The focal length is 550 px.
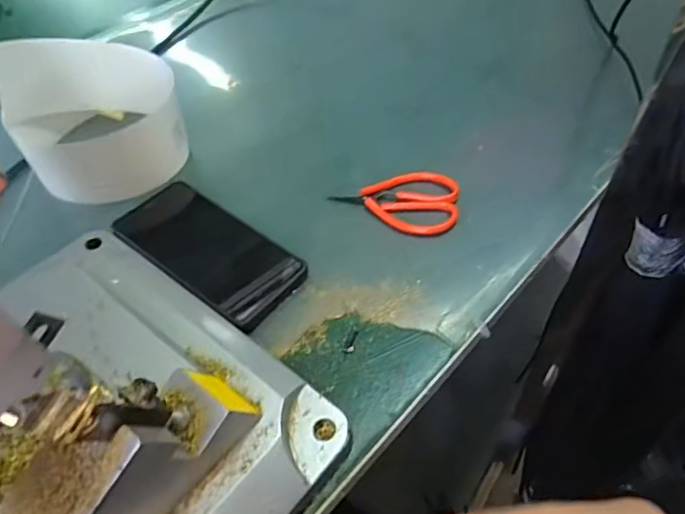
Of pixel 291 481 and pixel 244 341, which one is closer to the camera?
pixel 291 481

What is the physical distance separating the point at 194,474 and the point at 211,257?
0.19 m

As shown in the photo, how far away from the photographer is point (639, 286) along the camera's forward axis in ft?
1.50

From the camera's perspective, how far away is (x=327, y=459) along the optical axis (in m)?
0.35

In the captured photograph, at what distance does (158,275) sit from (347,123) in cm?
25.7

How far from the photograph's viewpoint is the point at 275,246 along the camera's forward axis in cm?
46.6

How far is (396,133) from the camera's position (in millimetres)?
577

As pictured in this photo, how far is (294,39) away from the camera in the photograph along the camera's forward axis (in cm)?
68.4

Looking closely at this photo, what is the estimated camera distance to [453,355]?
40.3 cm

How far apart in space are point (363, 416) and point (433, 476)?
796 millimetres

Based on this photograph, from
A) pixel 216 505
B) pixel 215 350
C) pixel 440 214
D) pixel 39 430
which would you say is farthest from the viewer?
pixel 440 214

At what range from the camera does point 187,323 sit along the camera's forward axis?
0.40m

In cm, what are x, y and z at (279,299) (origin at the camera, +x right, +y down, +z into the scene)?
(-4.9, 3.3, 43.4)

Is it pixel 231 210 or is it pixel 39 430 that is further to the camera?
pixel 231 210

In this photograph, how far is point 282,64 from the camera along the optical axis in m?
0.65

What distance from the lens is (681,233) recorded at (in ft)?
1.16

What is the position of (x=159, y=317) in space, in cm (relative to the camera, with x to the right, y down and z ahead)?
(-13.1, 4.3, 40.2)

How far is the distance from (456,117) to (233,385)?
0.37 metres

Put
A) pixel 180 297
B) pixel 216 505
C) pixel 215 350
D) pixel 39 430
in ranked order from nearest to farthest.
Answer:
pixel 39 430 → pixel 216 505 → pixel 215 350 → pixel 180 297

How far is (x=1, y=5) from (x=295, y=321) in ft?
2.25

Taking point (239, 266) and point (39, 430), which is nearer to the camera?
point (39, 430)

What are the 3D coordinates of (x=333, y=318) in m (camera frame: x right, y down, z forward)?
(-0.007, 0.047, 0.426)

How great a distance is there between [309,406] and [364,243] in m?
0.16
